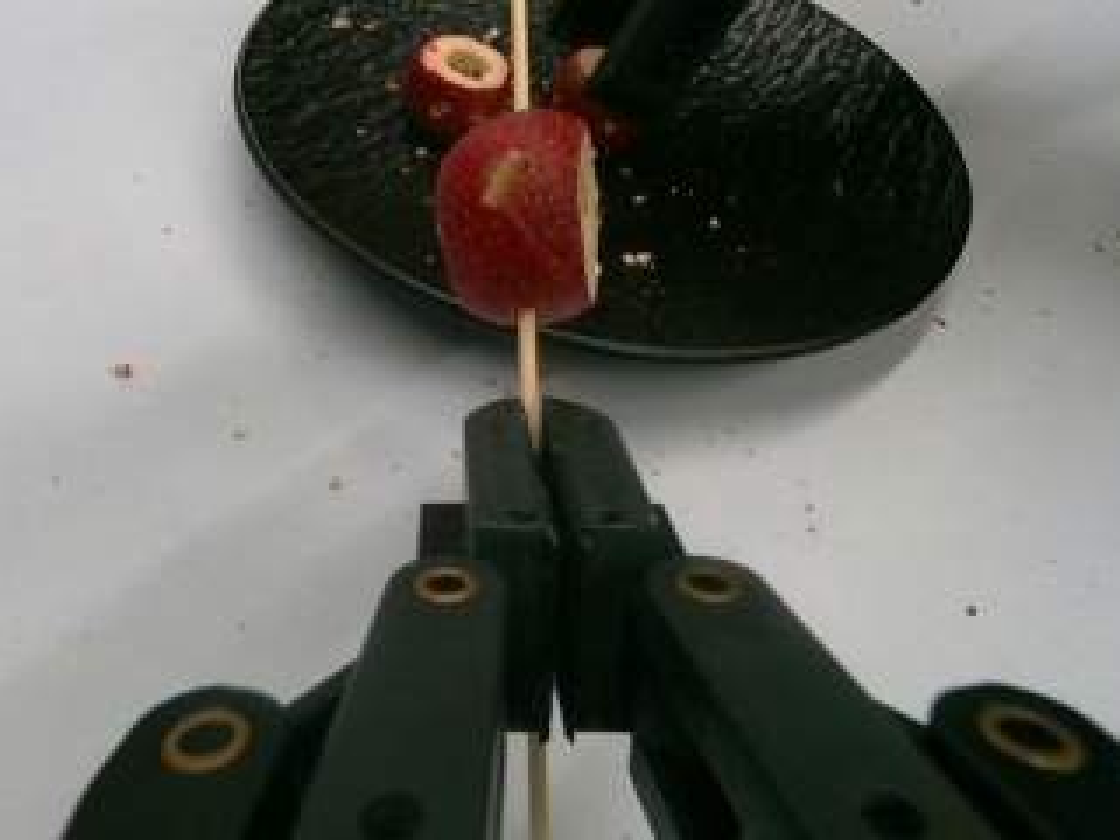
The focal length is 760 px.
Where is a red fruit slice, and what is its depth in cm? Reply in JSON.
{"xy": [519, 187], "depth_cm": 8.8}
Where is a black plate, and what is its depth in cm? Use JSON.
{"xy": [785, 201], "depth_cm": 21.4}
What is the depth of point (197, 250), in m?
0.195
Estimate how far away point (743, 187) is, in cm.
21.9
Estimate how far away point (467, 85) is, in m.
0.200
